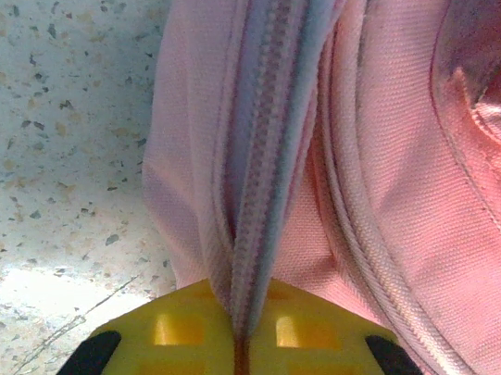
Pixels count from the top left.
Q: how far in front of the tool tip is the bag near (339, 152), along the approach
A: 1.9 cm
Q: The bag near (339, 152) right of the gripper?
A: Yes
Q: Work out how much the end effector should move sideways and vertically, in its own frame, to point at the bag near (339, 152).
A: 2.5 cm to the right, 3.2 cm up
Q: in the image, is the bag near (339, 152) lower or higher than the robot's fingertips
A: Higher
